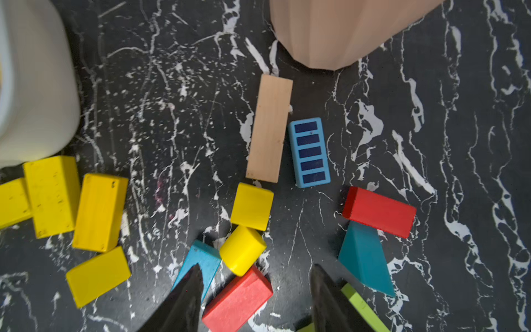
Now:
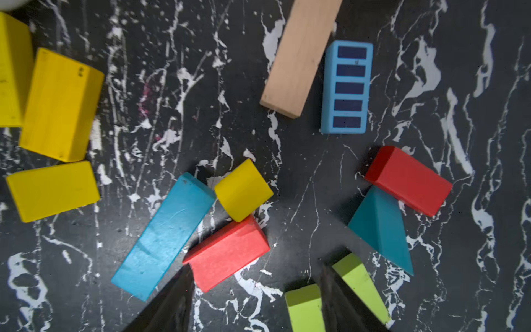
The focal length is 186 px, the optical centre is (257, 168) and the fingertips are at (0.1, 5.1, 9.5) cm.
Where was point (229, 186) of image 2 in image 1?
[230, 248]
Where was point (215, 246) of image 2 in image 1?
[227, 299]
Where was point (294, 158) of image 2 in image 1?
[280, 211]
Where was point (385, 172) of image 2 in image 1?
[355, 209]
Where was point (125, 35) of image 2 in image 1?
[140, 148]
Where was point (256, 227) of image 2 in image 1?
[258, 275]
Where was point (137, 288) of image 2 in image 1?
out of view
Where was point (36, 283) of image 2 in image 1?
out of view
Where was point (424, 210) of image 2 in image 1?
[398, 234]
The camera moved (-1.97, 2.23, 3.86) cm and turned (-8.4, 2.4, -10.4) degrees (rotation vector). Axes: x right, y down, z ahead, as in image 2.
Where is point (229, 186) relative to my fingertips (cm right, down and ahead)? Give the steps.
Same point in image 1: (230, 248)
Lens distortion: small, but non-square pixels can throw off triangulation
Depth by eye ≈ 12.2 cm
Right of the camera = (x - centre x) * depth / focal length = (229 - 257) * 12.2 / 186 = -1.8 cm
Down from the camera = (y - centre y) * depth / focal length = (186 - 168) * 12.2 / 186 = 1.2 cm
From the fingertips = (right, down, depth) - fingertips = (-1.8, 1.2, 12.2) - (0.1, 5.1, 9.5) = (-1.9, -3.9, 2.7) cm
Is that point where the fingertips would close? no
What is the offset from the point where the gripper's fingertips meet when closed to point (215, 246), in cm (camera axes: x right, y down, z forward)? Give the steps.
Same point in image 1: (227, 299)
Lens distortion: small
With the camera's turn undone = (227, 299) rotated by (8.4, -2.4, 10.4) degrees = (203, 255)
Parallax in x = 203 - 215 = -12 px
Pixels from centre = 203 - 257 = -54 px
Depth = (focal length * move right - pixels from centre * move ahead) / parallax = (186 * (-1.97) - (-54) * 3.86) / (-12) = (-366.42 - (-208.44)) / (-12) = -157.98 / (-12) = 13.2 cm
Right of the camera ≈ -3.0 cm
Down from the camera ≈ 5.1 cm
From the fingertips = (right, down, depth) - fingertips = (-3.0, 5.1, 13.2) - (0.1, 5.1, 9.5) = (-3.1, 0.0, 3.7) cm
Is that point where the fingertips would close? no
